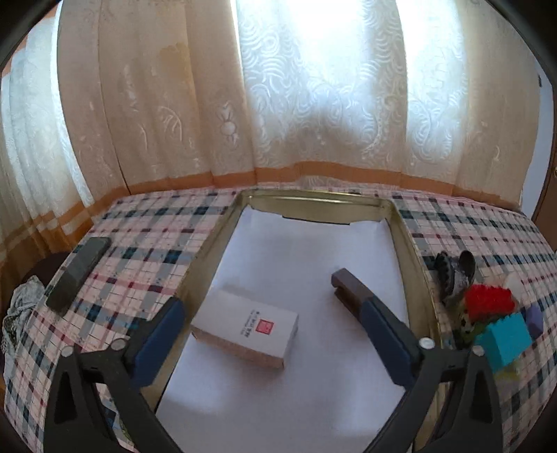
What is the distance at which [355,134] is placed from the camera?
31.0 centimetres

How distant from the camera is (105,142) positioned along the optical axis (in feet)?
1.05

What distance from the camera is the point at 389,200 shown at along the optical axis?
23.2cm

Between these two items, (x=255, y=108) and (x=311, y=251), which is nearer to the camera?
(x=311, y=251)

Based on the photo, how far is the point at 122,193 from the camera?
419 millimetres

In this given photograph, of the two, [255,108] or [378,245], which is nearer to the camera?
[378,245]

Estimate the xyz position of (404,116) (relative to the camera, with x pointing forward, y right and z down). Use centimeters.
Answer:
(26.1, 21.9, -20.2)

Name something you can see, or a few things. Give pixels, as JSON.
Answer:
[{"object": "orange band", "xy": [312, 173]}]

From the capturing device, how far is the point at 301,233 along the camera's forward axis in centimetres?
25.8

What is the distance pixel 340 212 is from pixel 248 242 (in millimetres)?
120

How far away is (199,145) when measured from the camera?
1.139 ft

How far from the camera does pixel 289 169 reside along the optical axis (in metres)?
0.37

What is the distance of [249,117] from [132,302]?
1.016 feet

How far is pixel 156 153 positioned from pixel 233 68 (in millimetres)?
226

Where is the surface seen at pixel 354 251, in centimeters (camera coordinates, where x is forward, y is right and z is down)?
(23.2, 9.4, 1.5)

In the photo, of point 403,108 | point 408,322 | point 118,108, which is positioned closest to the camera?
point 408,322

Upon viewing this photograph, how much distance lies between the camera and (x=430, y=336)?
0.366ft

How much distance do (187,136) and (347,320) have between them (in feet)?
1.24
